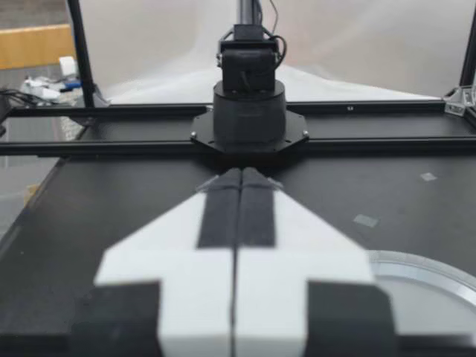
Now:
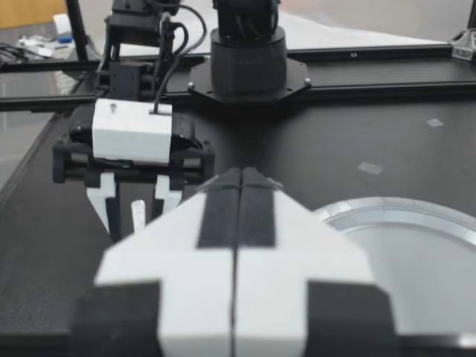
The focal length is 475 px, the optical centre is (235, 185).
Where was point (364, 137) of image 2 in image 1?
[360, 189]
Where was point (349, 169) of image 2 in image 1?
[345, 222]
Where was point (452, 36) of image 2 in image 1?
[445, 93]
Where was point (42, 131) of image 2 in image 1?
[47, 175]
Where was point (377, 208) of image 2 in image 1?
[372, 261]
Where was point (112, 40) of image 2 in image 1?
moved
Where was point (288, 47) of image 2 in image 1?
[287, 100]
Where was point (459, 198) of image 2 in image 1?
[452, 253]
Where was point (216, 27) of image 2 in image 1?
[219, 80]
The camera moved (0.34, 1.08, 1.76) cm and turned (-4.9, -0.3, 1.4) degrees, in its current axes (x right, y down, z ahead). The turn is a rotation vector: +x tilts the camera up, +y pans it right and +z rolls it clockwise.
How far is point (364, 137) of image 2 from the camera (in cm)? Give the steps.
Same point in image 1: (360, 189)
Lens distortion: small
Corrected for the turn = (360, 189) rotated by (4.9, 0.3, -1.4) degrees = (363, 145)
Parallax in y = 145 − 137 = 8 px, too small to triangulate
Depth ≈ 67.4 cm
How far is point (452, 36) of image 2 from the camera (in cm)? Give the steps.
Same point in image 1: (445, 93)
Lens distortion: small
Corrected for the turn = (445, 93) rotated by (4.9, 0.3, -1.4) degrees = (450, 44)
Parallax in y = 44 − 36 = 8 px, too small to triangulate
Depth ≈ 97.0 cm
